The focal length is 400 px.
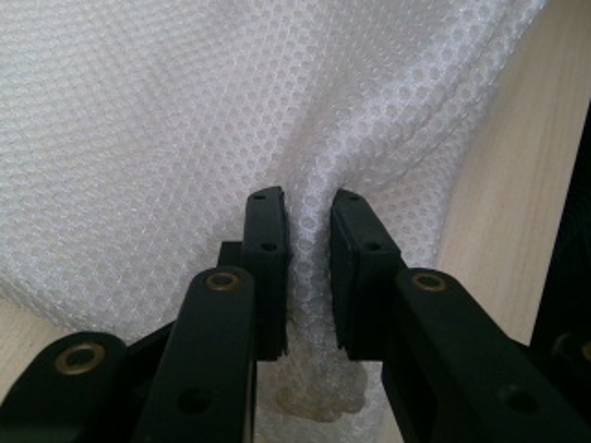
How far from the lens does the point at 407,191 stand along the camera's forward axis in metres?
0.137

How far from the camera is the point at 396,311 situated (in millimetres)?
76

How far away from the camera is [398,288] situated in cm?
7.4

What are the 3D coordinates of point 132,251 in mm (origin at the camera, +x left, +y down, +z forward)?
(48, 9, 116)

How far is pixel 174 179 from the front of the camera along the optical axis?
5.10 inches

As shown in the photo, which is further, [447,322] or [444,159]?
[444,159]

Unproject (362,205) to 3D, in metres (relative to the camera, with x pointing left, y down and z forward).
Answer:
(-0.016, -0.004, 0.098)

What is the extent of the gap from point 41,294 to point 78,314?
1.1 centimetres

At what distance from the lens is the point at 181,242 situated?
0.394ft

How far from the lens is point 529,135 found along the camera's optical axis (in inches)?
6.83

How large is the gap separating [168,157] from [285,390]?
8.2 centimetres

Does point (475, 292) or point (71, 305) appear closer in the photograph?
point (71, 305)

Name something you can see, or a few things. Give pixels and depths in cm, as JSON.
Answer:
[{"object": "towel", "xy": [113, 139], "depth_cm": 13.4}]

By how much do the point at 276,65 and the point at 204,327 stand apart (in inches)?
4.34

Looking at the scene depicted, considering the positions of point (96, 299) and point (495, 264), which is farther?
point (495, 264)

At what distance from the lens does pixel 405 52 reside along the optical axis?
0.109 metres

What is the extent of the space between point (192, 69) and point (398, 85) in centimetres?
8.2

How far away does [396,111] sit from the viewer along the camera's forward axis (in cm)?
10.3
